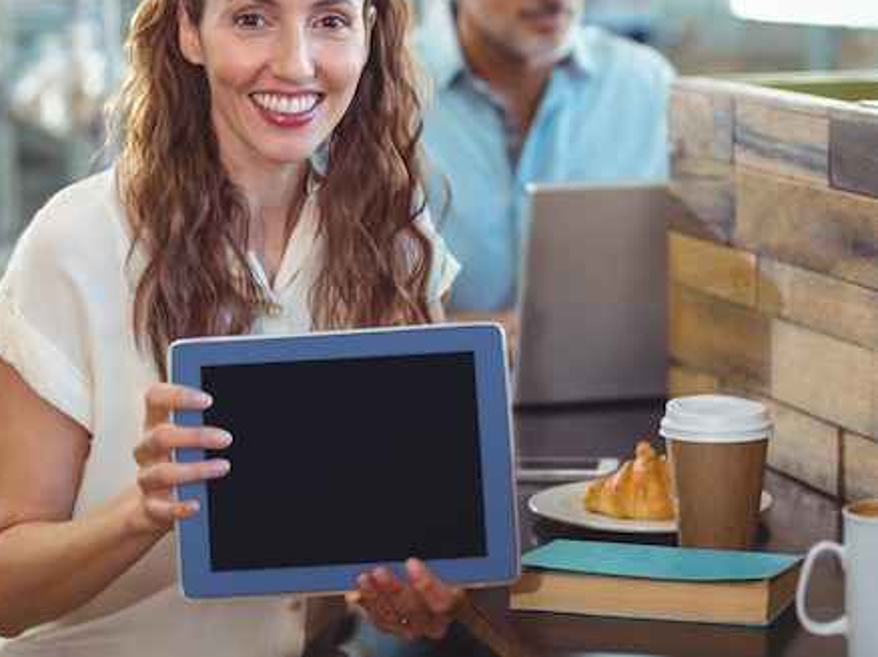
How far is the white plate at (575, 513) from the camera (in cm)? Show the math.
Edges: (527, 500), (765, 513)
Physical span ≈ 19.2 cm
Span in pixels = √((765 - 527)² + (513 - 500)²) = 238 px
Focal length ≈ 3250 px
Distance = focal length × physical span / span in pixels = 3250 × 19.2 / 238 = 262.2 cm
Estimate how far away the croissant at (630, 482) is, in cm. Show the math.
Edges: (582, 499), (673, 499)
Physical span ≈ 7.3 cm
Span in pixels = 673 - 582 = 91 px
Distance = focal length × physical span / span in pixels = 3250 × 7.3 / 91 = 260.7 cm
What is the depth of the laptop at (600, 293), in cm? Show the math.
Edges: (590, 184), (590, 403)
Physical span ≈ 21.4 cm
Span in pixels = 403 - 184 = 219 px
Distance = focal length × physical span / span in pixels = 3250 × 21.4 / 219 = 317.6 cm
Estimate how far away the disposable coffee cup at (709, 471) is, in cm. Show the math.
Edges: (715, 394), (715, 549)
Physical span ≈ 11.9 cm
Span in pixels = 549 - 394 = 155 px
Distance = focal length × physical span / span in pixels = 3250 × 11.9 / 155 = 249.5 cm
